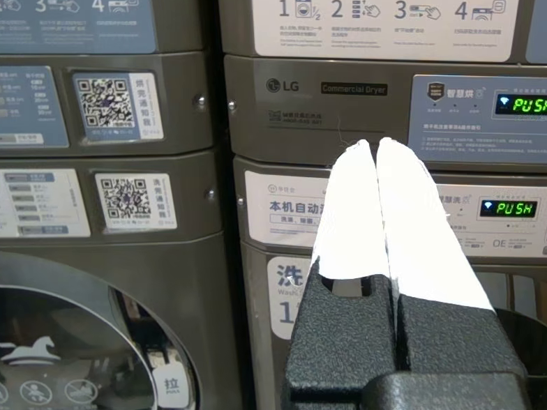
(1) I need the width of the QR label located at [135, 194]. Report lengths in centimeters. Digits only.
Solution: 9.7
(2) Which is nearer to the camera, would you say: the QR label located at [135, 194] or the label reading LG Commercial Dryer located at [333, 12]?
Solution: label reading LG Commercial Dryer
